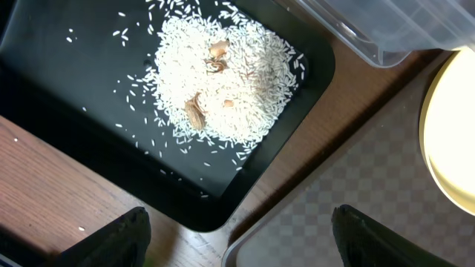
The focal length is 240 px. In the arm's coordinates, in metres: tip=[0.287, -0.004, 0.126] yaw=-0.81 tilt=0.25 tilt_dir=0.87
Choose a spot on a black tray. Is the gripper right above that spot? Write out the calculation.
Black tray: at (60, 75)
Where the gripper would land: (242, 139)
Offset right in the picture ≈ -0.171 m
Offset up in the picture ≈ 0.059 m
Picture right, in the arm's axes = (cos(yaw), sin(yaw)) = (cos(-0.81), sin(-0.81)) = (0.689, -0.724)
Picture up, in the arm's axes = (-sin(yaw), cos(yaw)) = (0.724, 0.689)
Move = offset right × picture right + offset up × picture up = -0.171 × (0.689, -0.724) + 0.059 × (0.724, 0.689) = (-0.075, 0.164) m
Target = tip + move = (0.287, -0.004) + (-0.075, 0.164) = (0.212, 0.160) m
Distance to move = √((-0.075)² + 0.164²) = 0.180 m
Lined up (within 0.02 m)? 0.180 ≥ 0.02, so no
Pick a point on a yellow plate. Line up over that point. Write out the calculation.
Yellow plate: at (447, 113)
Where the gripper would land: (242, 139)
Offset right in the picture ≈ 0.180 m
Offset up in the picture ≈ 0.028 m
Picture right, in the arm's axes = (cos(yaw), sin(yaw)) = (cos(-0.81), sin(-0.81)) = (0.689, -0.724)
Picture up, in the arm's axes = (-sin(yaw), cos(yaw)) = (0.724, 0.689)
Move = offset right × picture right + offset up × picture up = 0.180 × (0.689, -0.724) + 0.028 × (0.724, 0.689) = (0.144, -0.111) m
Target = tip + move = (0.287, -0.004) + (0.144, -0.111) = (0.431, -0.115) m
Distance to move = √(0.144² + (-0.111)²) = 0.182 m
Already lined up (within 0.02 m)? 0.182 ≥ 0.02, so no
